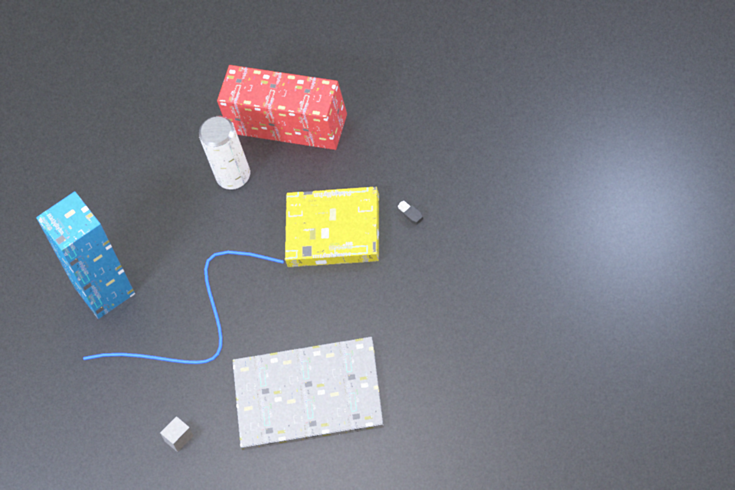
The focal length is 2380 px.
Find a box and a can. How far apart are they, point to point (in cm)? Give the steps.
Box: pixel (332, 227), depth: about 352.4 cm
Can: pixel (224, 152), depth: about 351.3 cm
Difference across the image: about 19.3 cm
Depth difference = 352.4 - 351.3 = 1.1 cm
Straight-line distance = sqrt(difference across the image^2 + depth difference^2) = sqrt(19.3^2 + 1.1^2) = 19.3 cm
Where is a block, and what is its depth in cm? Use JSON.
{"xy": [177, 434], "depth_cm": 339.0}
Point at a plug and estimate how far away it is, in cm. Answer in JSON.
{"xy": [411, 213], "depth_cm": 352.9}
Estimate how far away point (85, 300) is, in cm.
353.2
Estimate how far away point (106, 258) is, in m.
3.431
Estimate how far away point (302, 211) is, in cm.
354.4
